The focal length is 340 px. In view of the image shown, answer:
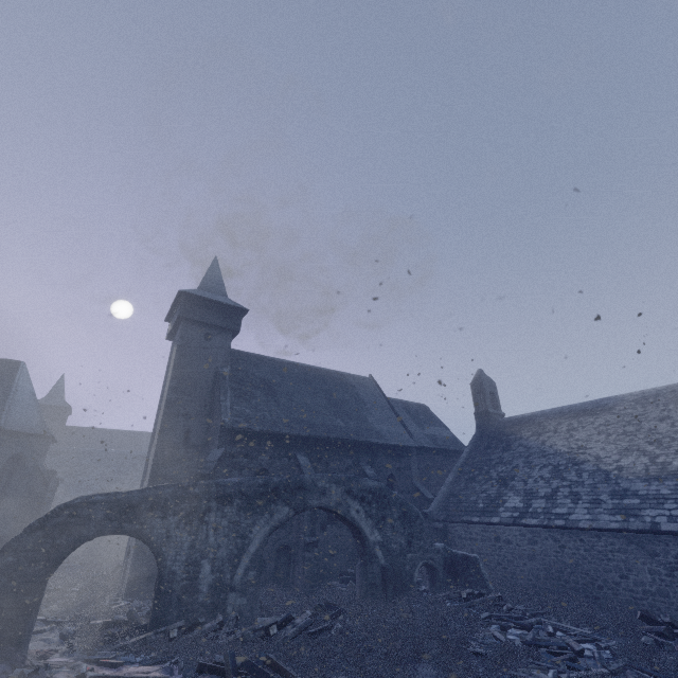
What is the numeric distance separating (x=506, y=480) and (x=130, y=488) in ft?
113

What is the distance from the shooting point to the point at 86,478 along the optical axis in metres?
33.0

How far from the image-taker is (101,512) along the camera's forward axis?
34.2 ft

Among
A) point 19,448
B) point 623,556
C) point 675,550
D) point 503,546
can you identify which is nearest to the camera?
point 675,550

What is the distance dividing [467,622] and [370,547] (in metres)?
4.22

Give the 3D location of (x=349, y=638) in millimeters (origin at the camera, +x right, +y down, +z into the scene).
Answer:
(284, 8442, 9562)

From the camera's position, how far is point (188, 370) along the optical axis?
19438 millimetres

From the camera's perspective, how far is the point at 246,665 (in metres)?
7.69

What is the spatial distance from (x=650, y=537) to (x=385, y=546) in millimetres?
9663

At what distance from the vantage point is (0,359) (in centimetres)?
2170

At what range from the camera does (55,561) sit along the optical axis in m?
9.55

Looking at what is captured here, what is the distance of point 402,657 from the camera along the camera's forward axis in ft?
28.8

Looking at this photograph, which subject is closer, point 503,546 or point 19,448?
point 503,546

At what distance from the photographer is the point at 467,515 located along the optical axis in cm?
1828

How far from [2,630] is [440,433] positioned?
2493 cm

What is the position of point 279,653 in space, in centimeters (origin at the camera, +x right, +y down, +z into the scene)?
(-153, 804, 867)

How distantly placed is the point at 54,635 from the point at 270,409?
11.5m

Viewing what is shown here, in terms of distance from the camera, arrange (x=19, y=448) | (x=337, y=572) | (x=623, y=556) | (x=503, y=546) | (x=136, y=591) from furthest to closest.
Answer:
(x=19, y=448) > (x=337, y=572) > (x=503, y=546) > (x=136, y=591) > (x=623, y=556)

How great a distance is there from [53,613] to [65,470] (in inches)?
1016

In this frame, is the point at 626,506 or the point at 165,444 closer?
the point at 626,506

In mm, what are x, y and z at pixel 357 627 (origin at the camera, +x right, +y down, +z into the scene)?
(565, 8795, 10328)

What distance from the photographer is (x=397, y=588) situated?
1400 cm
